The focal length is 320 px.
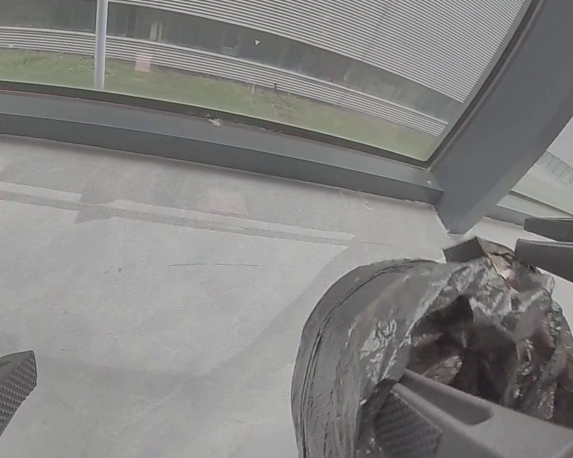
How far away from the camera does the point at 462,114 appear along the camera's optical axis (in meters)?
0.662

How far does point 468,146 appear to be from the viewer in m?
0.657

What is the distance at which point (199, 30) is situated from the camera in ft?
1.363

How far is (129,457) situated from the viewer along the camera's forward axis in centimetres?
23.3

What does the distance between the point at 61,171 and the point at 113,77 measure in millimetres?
185

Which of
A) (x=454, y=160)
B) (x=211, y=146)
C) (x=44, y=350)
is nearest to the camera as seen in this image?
(x=44, y=350)

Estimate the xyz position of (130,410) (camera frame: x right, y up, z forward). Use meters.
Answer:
(-0.137, -0.180, 0.258)

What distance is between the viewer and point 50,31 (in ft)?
1.100

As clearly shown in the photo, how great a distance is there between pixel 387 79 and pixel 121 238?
21.01 inches

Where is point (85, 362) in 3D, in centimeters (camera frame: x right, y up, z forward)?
(-19.0, -14.1, 26.1)

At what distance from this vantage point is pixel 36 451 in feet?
0.627

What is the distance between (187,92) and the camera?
1.603 feet

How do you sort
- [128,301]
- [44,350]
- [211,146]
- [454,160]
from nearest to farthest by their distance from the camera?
[44,350] < [128,301] < [211,146] < [454,160]

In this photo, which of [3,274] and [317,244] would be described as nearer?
[3,274]

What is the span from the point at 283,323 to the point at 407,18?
51.8cm

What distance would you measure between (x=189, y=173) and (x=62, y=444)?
404 mm

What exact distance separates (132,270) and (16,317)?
0.478 feet

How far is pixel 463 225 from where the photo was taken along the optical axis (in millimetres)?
686

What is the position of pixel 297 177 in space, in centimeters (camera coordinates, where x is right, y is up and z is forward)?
(2.2, 9.2, 58.0)

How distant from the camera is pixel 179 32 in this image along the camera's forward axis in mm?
408

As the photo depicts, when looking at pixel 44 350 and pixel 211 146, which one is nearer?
pixel 44 350

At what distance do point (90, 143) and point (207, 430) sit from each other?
1.426 ft
